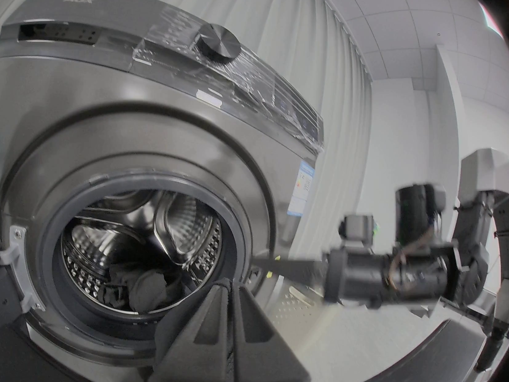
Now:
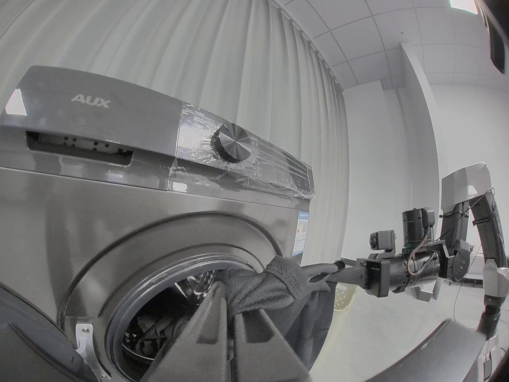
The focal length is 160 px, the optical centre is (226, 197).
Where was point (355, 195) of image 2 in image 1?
[368, 190]
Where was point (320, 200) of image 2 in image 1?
[331, 183]
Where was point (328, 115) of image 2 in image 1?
[353, 99]
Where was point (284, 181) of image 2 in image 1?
[284, 111]
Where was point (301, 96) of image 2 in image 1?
[325, 71]
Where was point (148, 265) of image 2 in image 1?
[90, 161]
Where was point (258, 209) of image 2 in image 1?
[245, 129]
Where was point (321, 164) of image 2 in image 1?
[338, 147]
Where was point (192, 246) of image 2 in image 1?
[149, 151]
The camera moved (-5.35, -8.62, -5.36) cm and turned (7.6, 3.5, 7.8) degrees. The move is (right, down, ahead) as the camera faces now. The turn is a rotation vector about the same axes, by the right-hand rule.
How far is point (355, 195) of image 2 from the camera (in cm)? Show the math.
In image 1: (368, 190)
Lens distortion: too large to triangulate
Depth by eye ≈ 192.7 cm
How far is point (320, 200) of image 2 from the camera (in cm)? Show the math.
In image 1: (331, 183)
Lens distortion: too large to triangulate
Depth by eye ≈ 134.3 cm
